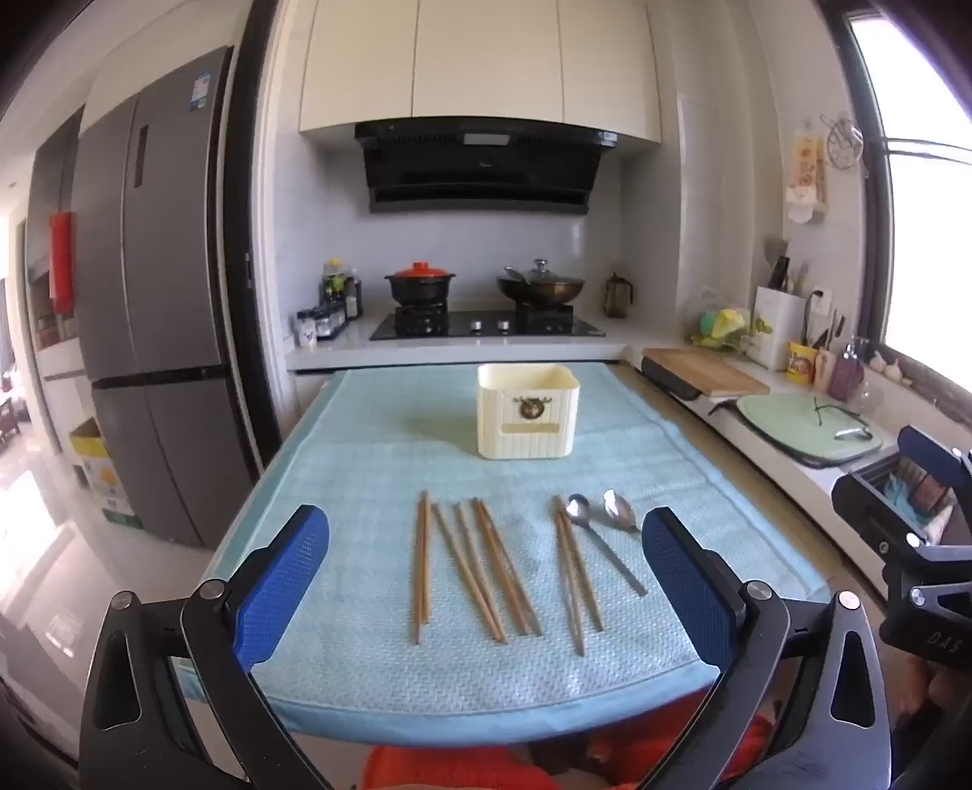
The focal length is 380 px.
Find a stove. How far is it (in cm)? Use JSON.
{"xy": [430, 319], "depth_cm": 122.8}
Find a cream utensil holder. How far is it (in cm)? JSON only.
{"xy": [524, 404], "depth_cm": 57.0}
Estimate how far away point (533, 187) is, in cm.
125.7
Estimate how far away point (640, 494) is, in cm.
51.6
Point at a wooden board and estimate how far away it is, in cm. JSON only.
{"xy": [700, 369], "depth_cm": 80.7}
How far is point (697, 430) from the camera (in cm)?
69.7
